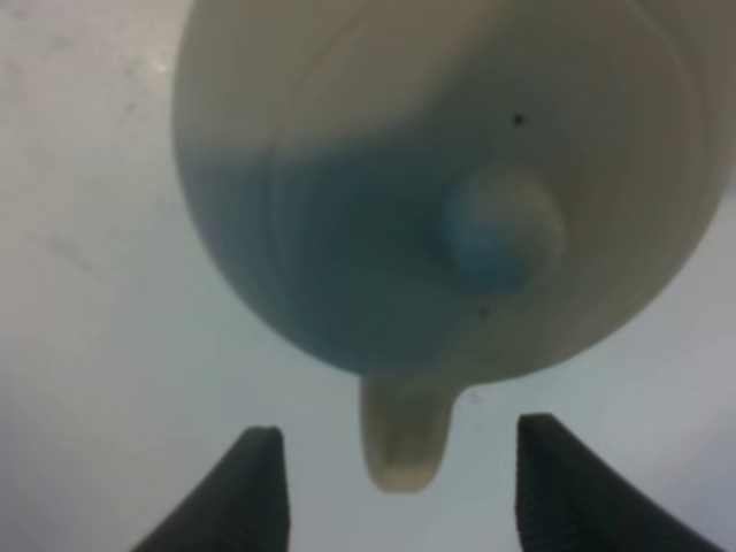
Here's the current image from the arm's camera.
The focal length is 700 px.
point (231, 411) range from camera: 7.9in
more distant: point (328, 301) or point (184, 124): point (328, 301)
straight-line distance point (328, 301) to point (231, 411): 1.9in
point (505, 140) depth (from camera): 6.1in
